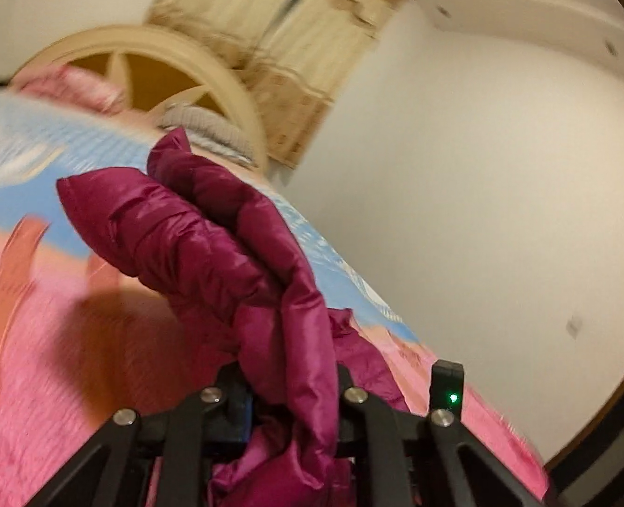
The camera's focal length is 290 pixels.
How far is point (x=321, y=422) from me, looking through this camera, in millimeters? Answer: 66 mm.
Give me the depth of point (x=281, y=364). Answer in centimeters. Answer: 8.1 cm.
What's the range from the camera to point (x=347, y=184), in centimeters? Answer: 210.7 cm.
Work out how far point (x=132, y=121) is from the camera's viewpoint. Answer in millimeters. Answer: 1027 mm.
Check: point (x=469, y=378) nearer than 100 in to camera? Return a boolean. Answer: True
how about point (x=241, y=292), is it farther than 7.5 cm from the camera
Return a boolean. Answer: True
